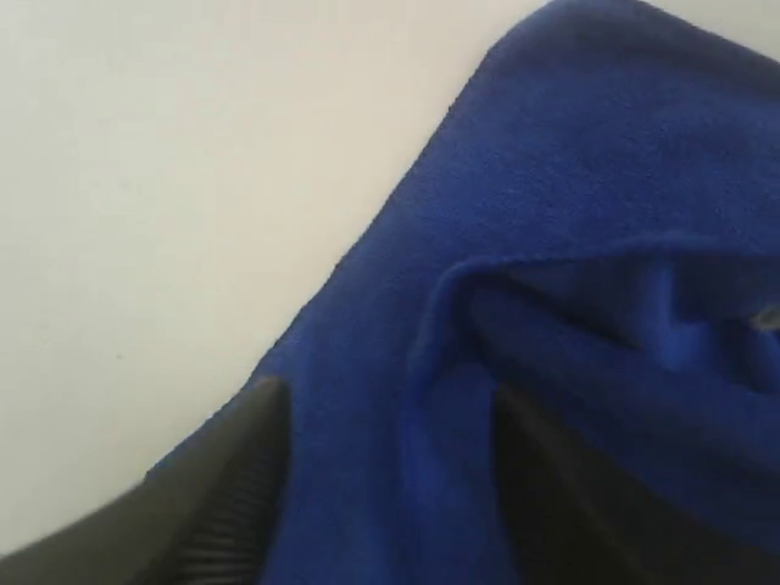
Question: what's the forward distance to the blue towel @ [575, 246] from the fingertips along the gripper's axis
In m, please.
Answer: The blue towel @ [575, 246] is 0.087 meters ahead.

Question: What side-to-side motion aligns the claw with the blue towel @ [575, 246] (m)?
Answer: I'd say 0.064 meters right.

